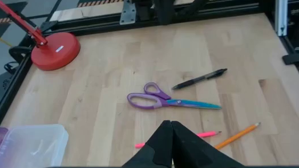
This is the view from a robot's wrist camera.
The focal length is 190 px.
Measured at the fingertips, my distance to the scissors located at column 165, row 100 is 30.5 cm.
